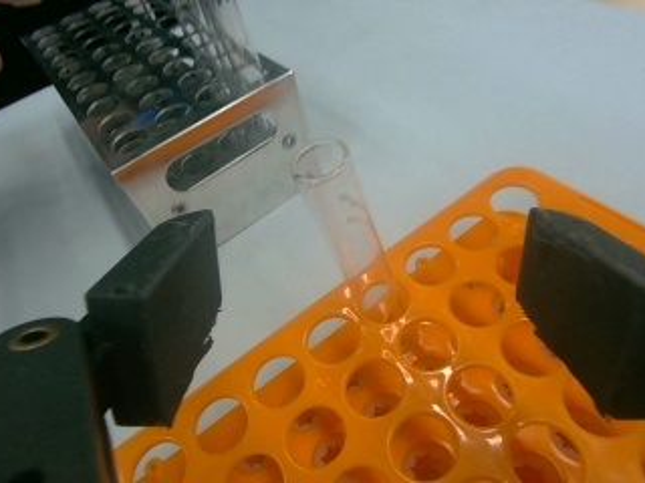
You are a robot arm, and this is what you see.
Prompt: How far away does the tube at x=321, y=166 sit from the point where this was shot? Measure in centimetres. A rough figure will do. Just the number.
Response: 11

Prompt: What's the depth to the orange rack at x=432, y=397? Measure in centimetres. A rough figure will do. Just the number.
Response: 13

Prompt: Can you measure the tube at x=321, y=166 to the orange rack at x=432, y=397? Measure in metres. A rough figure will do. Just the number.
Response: 0.08

